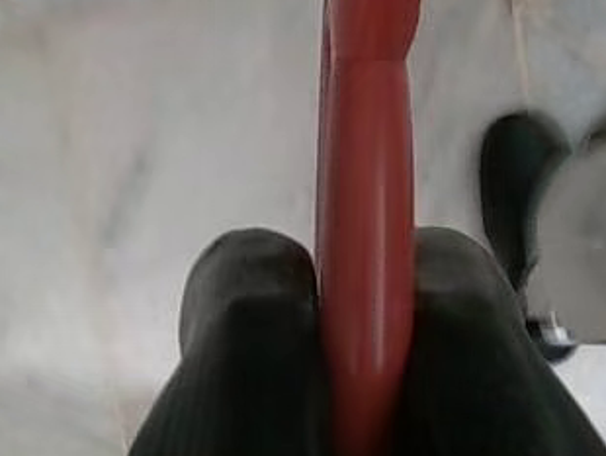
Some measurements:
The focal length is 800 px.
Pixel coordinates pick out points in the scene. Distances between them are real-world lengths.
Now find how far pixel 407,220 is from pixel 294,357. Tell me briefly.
Around 1.6 cm, point to point.
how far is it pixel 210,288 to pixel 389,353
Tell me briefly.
Around 2.1 cm, point to point.
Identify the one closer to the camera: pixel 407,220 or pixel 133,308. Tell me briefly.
Should be pixel 407,220.
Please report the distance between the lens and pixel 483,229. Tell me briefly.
60.7 cm, roughly.
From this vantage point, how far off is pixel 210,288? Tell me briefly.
Pixel 210,288 sits about 8.0 cm away.
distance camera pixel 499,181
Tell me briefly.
About 58.4 cm from the camera.
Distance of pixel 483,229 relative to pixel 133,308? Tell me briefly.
Just about 28.8 cm.
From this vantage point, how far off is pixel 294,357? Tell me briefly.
6.7 cm from the camera.
